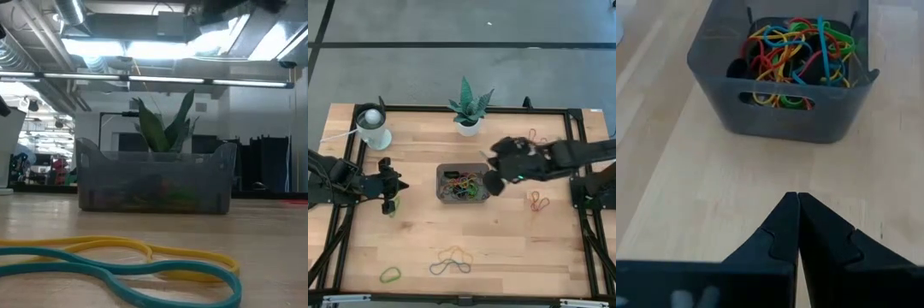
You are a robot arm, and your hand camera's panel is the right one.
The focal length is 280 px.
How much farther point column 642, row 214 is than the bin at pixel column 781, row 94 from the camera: 0.04 m.
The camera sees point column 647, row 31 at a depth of 0.35 m.
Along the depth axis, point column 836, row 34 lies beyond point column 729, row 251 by 0.08 m.
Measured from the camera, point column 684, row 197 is 0.24 m away.
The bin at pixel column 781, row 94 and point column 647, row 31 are 0.25 m apart.
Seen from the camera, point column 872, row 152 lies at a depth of 0.25 m.
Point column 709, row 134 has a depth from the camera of 0.27 m.
